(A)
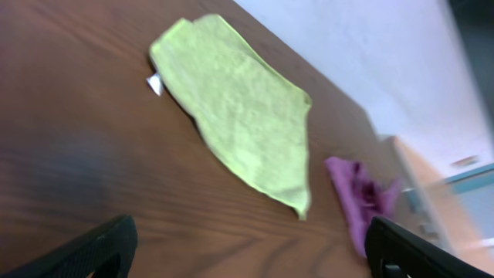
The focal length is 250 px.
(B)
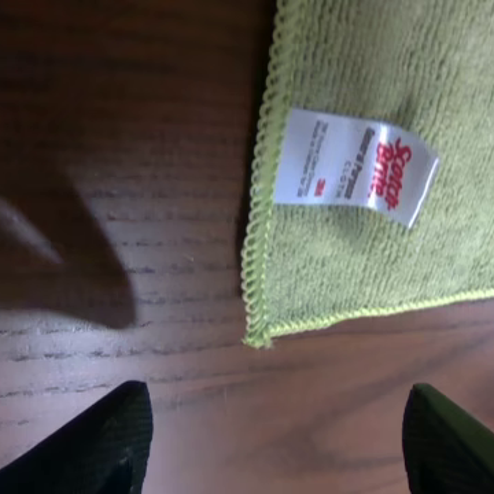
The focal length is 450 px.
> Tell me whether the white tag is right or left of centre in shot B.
right
